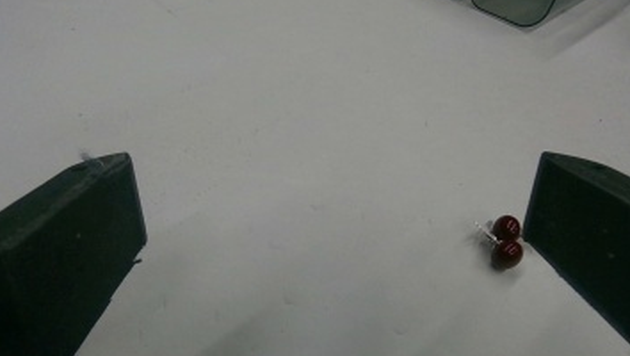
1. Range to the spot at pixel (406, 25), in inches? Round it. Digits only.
11
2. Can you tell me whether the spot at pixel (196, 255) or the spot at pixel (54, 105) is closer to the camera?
spot at pixel (196, 255)
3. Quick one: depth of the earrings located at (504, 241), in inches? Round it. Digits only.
6
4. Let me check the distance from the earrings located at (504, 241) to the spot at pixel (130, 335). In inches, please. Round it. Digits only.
5
